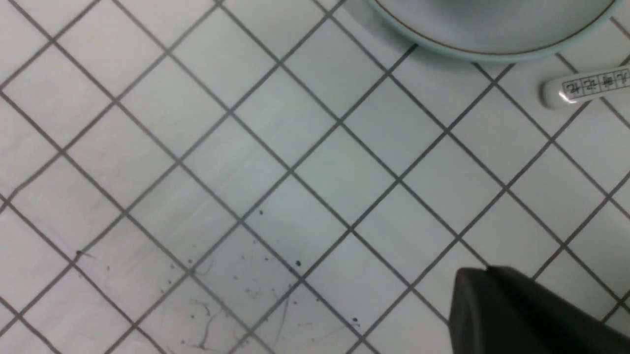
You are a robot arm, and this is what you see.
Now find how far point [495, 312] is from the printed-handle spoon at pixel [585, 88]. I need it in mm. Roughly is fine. approx. 221 millimeters
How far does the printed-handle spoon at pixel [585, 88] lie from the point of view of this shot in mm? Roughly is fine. approx. 259 millimeters
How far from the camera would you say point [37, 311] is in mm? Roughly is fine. approx. 244 millimeters
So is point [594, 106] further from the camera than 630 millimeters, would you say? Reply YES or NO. NO
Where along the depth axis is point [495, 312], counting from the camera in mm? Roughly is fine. approx. 90 millimeters
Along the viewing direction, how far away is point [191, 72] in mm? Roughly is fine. approx. 254 millimeters
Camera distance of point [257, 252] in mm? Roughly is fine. approx. 252 millimeters
